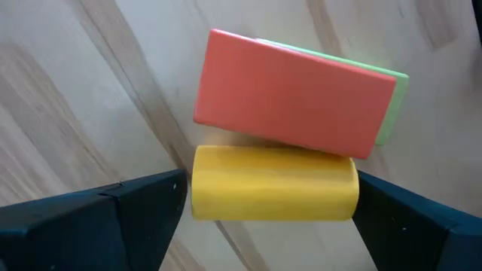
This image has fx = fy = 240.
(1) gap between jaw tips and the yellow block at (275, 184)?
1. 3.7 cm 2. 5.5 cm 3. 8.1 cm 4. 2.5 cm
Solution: 4
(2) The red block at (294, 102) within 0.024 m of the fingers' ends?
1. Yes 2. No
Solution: 2
